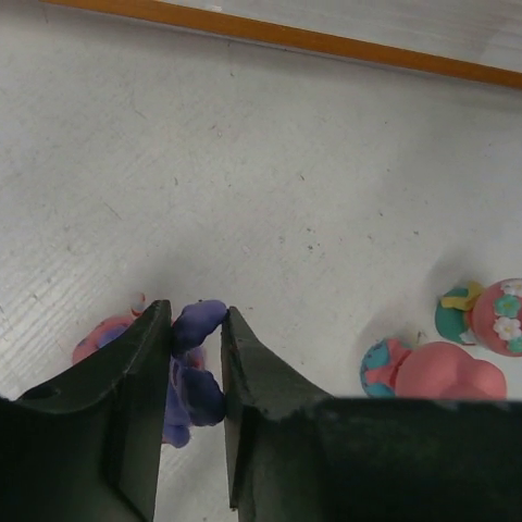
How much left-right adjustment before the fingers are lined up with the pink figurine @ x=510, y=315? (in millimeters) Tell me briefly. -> From here, 151 mm right.
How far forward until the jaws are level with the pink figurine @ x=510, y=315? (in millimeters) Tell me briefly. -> Approx. 32 mm.
